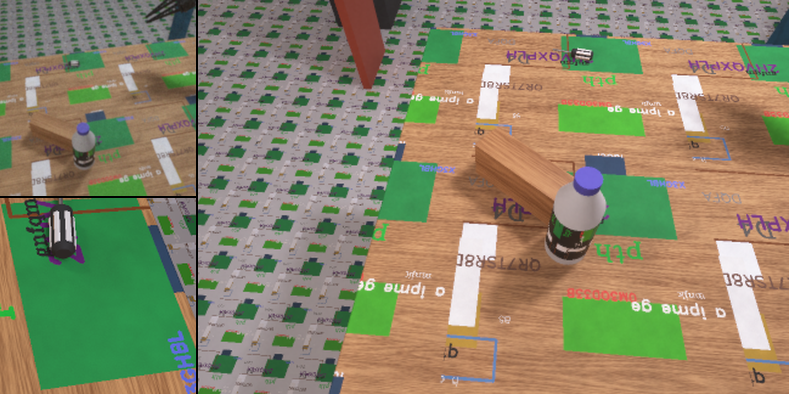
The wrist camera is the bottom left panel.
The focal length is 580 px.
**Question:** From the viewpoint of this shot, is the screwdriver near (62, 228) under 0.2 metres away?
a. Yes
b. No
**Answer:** b

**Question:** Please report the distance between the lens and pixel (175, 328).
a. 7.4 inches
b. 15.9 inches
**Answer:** b

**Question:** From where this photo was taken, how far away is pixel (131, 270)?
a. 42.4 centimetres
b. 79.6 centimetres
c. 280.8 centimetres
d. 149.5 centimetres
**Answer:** a

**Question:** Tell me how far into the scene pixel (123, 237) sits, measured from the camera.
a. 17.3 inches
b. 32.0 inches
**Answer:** a

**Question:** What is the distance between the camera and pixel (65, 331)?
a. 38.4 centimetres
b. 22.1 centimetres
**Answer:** a

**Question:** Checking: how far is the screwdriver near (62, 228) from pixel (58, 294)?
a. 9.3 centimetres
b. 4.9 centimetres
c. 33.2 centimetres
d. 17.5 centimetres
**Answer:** b

